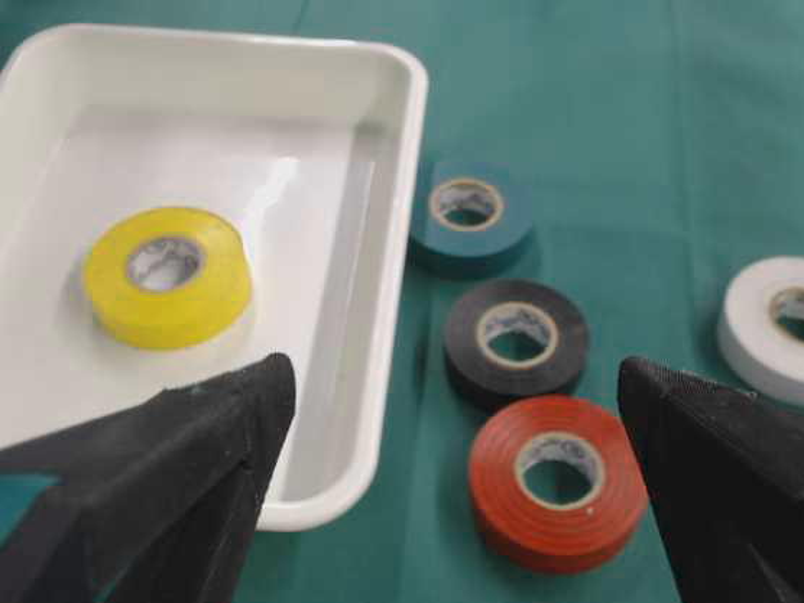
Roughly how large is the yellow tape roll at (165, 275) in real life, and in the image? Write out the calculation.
Real span ≈ 7.1 cm
Edges: (91, 297), (245, 259)
Apparent span = √((245 − 91)² + (297 − 259)²) = 159 px
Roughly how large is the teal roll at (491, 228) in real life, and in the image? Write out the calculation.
Real span ≈ 5.4 cm
Edges: (427, 206), (527, 241)
Apparent span = √((527 − 427)² + (241 − 206)²) = 106 px
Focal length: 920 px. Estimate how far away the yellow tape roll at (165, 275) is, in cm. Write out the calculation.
Distance = focal length × real span / apparent span = 920 × 7.1 / 159 = 41.1 cm
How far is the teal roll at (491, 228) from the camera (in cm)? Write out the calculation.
Distance = focal length × real span / apparent span = 920 × 5.4 / 106 = 46.9 cm
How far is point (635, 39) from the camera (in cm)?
58.8
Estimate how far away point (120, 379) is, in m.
0.41
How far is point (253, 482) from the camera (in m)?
0.15
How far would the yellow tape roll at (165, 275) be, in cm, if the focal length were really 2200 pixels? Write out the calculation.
Distance = focal length × real span / apparent span = 2200 × 7.1 / 159 = 98.2 cm
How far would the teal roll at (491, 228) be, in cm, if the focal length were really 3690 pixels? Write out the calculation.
Distance = focal length × real span / apparent span = 3690 × 5.4 / 106 = 188.0 cm
